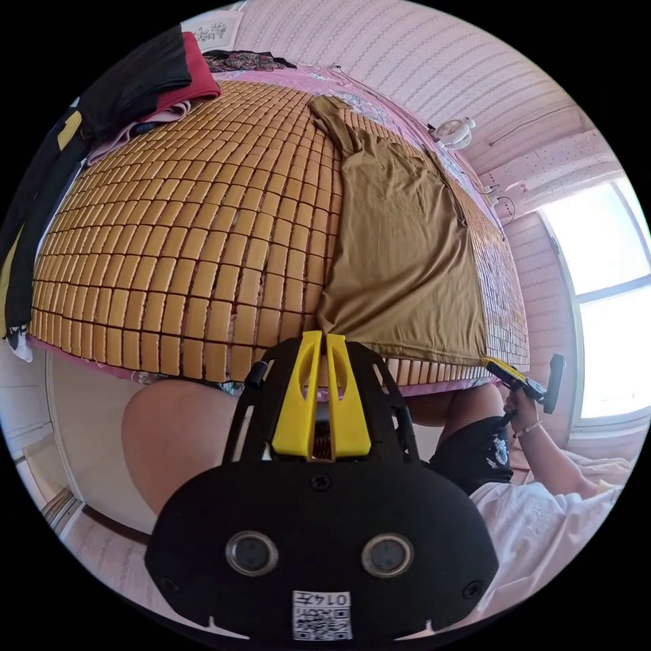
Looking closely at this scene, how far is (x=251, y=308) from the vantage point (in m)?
0.239

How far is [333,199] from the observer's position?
329 millimetres

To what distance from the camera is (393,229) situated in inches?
15.40

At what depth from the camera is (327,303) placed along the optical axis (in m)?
0.292

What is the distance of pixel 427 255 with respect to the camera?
434 mm

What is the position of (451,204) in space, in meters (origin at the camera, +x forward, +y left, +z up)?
(0.572, -0.504, 0.518)

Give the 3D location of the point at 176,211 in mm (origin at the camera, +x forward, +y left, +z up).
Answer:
(205, 237, 189)

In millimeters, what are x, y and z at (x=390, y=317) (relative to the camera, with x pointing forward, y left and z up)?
(343, -117, 27)

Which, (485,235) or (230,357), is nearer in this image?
(230,357)

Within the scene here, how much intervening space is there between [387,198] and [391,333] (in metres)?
0.358

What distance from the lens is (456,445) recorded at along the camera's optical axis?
451mm

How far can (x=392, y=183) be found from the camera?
0.437 metres

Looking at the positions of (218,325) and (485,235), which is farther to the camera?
(485,235)

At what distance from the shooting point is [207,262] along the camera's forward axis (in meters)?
0.219

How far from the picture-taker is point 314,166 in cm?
32.7

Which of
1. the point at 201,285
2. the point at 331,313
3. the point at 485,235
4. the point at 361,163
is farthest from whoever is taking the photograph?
the point at 485,235

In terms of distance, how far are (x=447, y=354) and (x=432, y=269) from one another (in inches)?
8.51

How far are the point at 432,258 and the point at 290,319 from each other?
1.362 ft

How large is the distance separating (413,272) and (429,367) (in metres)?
0.214

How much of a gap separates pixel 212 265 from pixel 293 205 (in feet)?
0.581

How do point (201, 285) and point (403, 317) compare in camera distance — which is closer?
point (201, 285)

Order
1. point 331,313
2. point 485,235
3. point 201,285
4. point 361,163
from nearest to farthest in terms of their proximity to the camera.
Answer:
point 201,285, point 331,313, point 361,163, point 485,235

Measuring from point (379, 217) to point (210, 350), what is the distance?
421mm
